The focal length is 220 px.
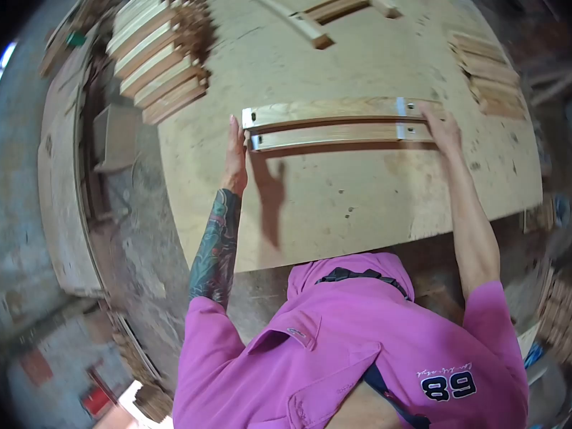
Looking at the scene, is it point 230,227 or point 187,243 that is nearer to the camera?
point 230,227

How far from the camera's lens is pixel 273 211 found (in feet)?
1.76

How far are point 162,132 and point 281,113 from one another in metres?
0.41

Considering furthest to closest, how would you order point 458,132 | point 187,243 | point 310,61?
point 187,243
point 310,61
point 458,132

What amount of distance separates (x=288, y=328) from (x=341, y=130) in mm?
398

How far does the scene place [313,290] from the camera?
40.0cm

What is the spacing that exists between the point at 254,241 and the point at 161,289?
6.106 feet

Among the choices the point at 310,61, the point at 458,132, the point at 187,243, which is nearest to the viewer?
the point at 458,132

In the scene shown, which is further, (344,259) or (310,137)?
(344,259)

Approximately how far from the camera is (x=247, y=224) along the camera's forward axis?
554mm

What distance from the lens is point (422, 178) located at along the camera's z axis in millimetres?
462

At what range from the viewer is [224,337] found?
0.856 ft

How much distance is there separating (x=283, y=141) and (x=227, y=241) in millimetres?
245

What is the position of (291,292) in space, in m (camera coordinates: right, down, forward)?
(0.011, 0.192, 0.516)

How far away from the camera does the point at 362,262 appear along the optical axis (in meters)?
0.50

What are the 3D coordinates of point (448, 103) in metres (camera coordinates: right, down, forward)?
(0.425, -0.308, 0.413)

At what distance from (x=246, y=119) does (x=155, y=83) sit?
333 mm

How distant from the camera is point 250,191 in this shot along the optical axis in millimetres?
541

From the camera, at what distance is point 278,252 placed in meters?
0.55

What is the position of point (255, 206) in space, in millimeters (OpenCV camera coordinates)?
(-76, -20, 542)

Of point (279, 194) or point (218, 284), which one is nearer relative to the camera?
point (218, 284)

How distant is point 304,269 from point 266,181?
0.785ft

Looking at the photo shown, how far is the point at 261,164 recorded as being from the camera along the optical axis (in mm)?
525
